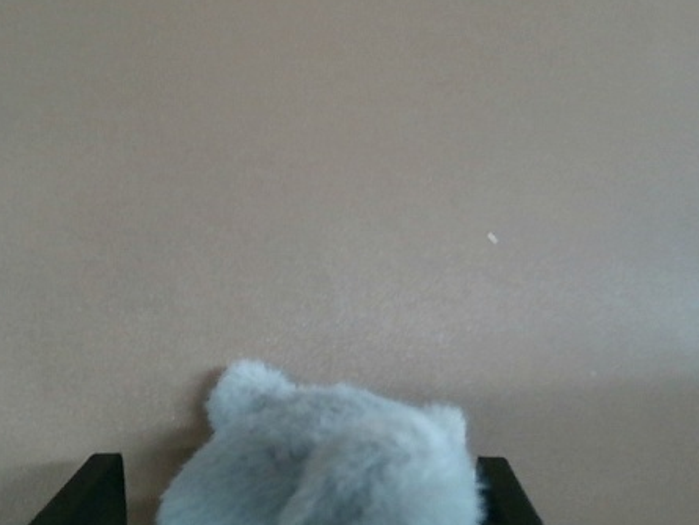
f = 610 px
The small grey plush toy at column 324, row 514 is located 5.1 cm from the end effector's fingertips.
